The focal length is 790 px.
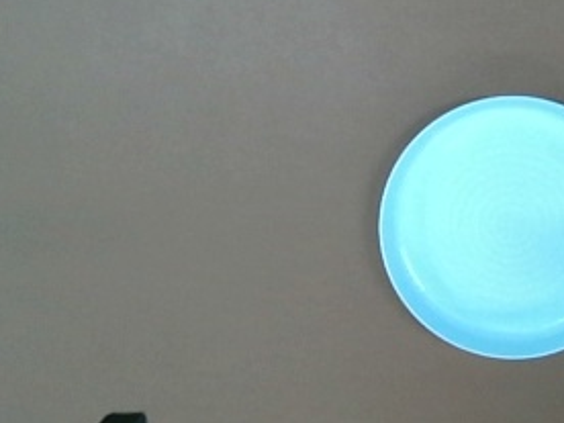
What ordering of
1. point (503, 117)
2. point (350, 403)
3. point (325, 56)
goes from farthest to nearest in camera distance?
point (350, 403) > point (325, 56) > point (503, 117)

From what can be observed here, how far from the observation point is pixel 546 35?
52.0 cm

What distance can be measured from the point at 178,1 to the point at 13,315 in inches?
10.94

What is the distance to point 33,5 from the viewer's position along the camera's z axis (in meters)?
0.615

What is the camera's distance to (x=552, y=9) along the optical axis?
516 millimetres

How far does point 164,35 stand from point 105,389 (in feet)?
0.909

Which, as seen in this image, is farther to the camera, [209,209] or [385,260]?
[209,209]

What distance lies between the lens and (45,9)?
2.013 feet

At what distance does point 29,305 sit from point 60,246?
55 mm

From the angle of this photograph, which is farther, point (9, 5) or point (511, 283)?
point (9, 5)

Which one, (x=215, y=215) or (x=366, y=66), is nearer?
(x=366, y=66)

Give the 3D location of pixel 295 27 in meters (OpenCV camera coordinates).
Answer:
(0.010, -0.131, 0.566)

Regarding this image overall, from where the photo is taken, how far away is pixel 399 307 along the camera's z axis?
584 millimetres

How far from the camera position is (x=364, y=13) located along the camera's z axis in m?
0.551

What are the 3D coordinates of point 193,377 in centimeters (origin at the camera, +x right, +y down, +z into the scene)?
(-6.5, 12.6, 63.6)

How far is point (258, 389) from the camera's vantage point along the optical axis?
2.048 ft

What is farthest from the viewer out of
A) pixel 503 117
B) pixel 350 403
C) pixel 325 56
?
pixel 350 403

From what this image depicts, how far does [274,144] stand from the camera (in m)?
0.586

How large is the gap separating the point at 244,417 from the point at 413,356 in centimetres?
14.1

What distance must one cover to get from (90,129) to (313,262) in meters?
0.193

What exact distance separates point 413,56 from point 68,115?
0.860 feet

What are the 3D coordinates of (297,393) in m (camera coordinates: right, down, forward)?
(0.013, 0.137, 0.617)

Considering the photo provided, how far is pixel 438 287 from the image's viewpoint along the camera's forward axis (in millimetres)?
568
